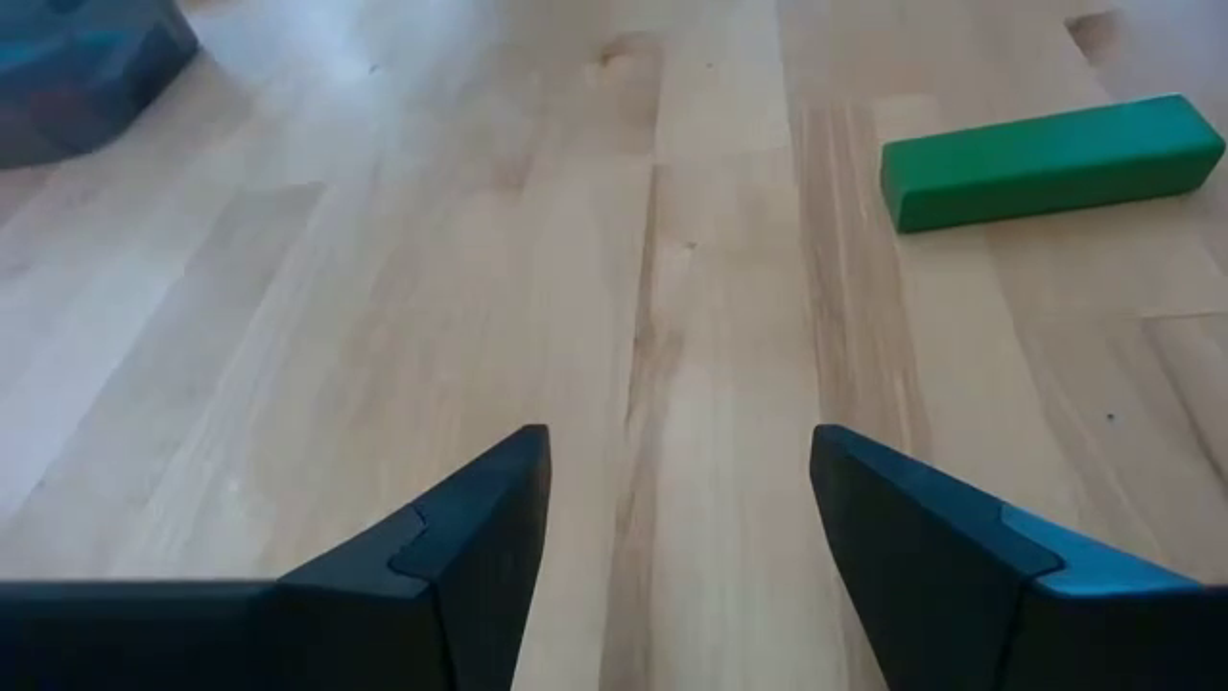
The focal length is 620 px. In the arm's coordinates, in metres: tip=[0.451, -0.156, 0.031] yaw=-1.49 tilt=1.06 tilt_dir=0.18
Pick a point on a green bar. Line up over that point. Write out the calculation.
Green bar: pixel (1123, 152)
Where the gripper would land: (693, 540)
Offset right in the picture ≈ 0.117 m
Offset up in the picture ≈ 0.082 m
Picture right, in the arm's axes = (cos(yaw), sin(yaw)) = (cos(-1.49), sin(-1.49)) = (0.081, -0.997)
Picture up, in the arm's axes = (-sin(yaw), cos(yaw)) = (0.997, 0.081)
Move = offset right · picture right + offset up · picture up = 0.117 · (0.081, -0.997) + 0.082 · (0.997, 0.081) = (0.091, -0.110) m
Goal = tip + move = (0.451, -0.156) + (0.091, -0.110) = (0.542, -0.266) m
Length of the move = √(0.091² + (-0.110)²) = 0.143 m
Lined up before the move (within 0.02 m)? 0.143 ≥ 0.02, so no
